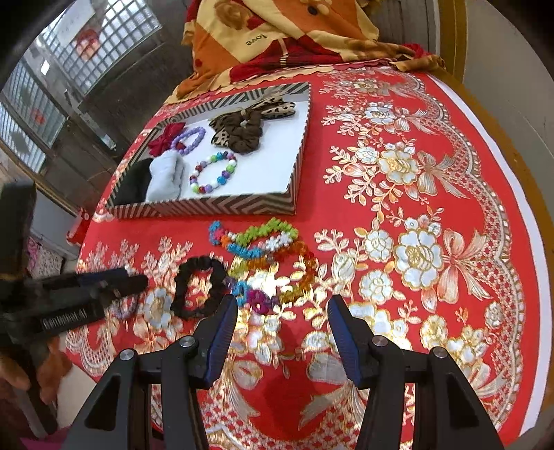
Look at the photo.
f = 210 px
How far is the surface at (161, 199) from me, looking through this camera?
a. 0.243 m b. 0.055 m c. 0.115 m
a
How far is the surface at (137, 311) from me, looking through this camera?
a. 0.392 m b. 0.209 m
b
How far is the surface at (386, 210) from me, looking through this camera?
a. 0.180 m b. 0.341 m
a
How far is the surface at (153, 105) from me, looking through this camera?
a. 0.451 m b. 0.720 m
b
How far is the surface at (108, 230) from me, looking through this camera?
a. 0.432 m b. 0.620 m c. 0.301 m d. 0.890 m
c
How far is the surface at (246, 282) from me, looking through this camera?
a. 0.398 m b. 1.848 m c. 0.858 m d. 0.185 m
d
